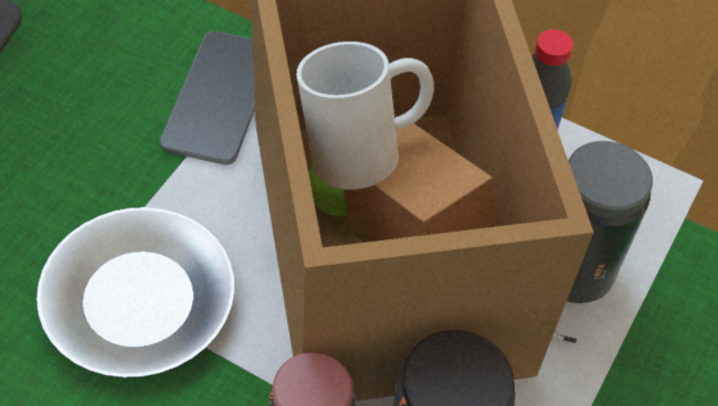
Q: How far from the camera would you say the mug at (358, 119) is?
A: 84.4 cm
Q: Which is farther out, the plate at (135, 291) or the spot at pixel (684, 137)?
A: the spot at pixel (684, 137)
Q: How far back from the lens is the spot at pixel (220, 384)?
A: 96.2 cm
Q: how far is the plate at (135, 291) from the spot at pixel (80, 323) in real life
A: 5.5 cm
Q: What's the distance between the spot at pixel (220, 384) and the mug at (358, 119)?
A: 26.8 cm
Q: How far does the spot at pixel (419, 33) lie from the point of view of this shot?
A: 103.2 cm
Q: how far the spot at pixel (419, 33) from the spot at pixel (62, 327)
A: 40.1 cm
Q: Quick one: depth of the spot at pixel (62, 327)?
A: 96.7 cm
